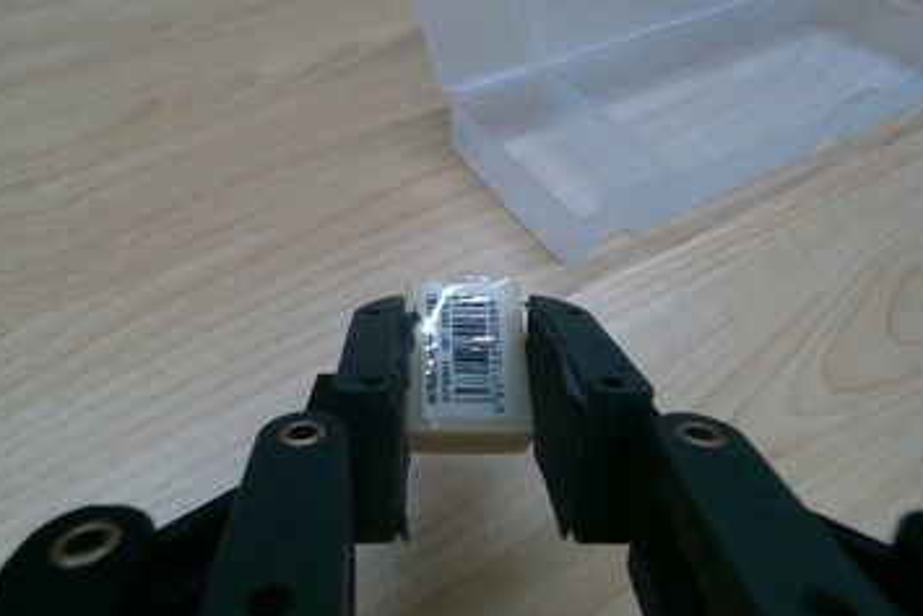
[INFO] the small cream block distance from lens: 0.094 m
[INFO] width (the barcode label): 0.015 m
